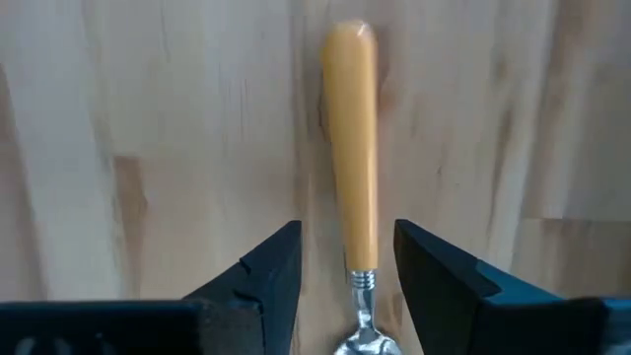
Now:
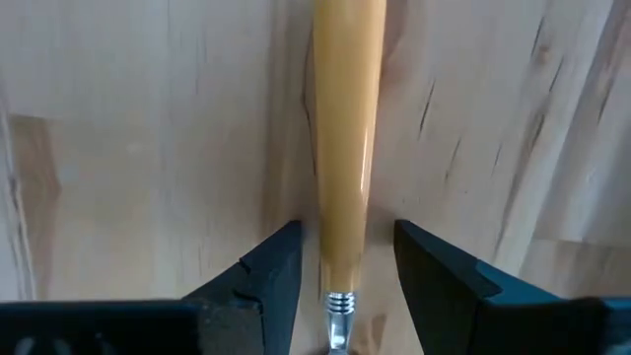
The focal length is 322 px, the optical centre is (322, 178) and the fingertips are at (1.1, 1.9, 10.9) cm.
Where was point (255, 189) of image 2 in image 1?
[289, 197]
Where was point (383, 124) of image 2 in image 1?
[384, 138]
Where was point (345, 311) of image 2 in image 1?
[367, 287]
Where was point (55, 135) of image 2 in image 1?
[144, 168]
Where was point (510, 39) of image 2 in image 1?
[472, 62]
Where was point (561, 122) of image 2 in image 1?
[527, 120]
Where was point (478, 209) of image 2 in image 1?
[469, 197]
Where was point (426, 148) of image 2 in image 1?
[419, 152]
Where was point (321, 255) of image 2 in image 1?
[345, 242]
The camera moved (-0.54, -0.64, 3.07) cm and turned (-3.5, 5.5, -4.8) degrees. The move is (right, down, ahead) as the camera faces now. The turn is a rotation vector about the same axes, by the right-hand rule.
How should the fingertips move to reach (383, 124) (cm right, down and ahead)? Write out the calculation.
Match in image 1: (384, 138)
Lens distortion: small
Without the rotation = (384, 138) rotated by (3.5, -5.5, 4.8) degrees = (357, 123)
Shift in x = 357 - 383 = -26 px
Pixels from centre = 357 - 322 = 35 px
Depth = (focal length * move right - pixels from centre * move ahead) / shift = (322 * (-0.54) - 35 * 3.07) / (-26) = (-173.88 - 107.45) / (-26) = -281.33 / (-26) = 10.8 cm
Right of the camera = (x - centre x) * depth / focal length = (383 - 322) * 10.8 / 322 = 2.0 cm
Down from the camera = (y - centre y) * depth / focal length = (124 - 178) * 10.8 / 322 = -1.8 cm
Offset = (right, down, depth) - fingertips = (2.0, -1.8, 10.8) - (1.1, 1.9, 10.9) = (0.9, -3.7, -0.1) cm
Between the fingers? no
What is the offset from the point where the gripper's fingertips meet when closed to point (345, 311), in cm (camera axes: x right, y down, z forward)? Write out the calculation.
Match in image 1: (367, 287)
Lens distortion: small
Without the rotation = (367, 287) rotated by (3.5, -5.5, 4.8) degrees = (327, 267)
Shift in y = 267 - 311 = -44 px
Pixels from centre = 267 - 178 = 89 px
Depth = (focal length * move down - pixels from centre * move ahead) / shift = (322 * (-0.64) - 89 * 3.07) / (-44) = (-206.08 - 273.23) / (-44) = -479.31 / (-44) = 10.9 cm
Right of the camera = (x - centre x) * depth / focal length = (345 - 322) * 10.9 / 322 = 0.8 cm
Down from the camera = (y - centre y) * depth / focal length = (311 - 178) * 10.9 / 322 = 4.5 cm
Offset = (right, down, depth) - fingertips = (0.8, 4.5, 10.9) - (1.1, 1.9, 10.9) = (-0.3, 2.6, 0.0) cm
Between the fingers? no
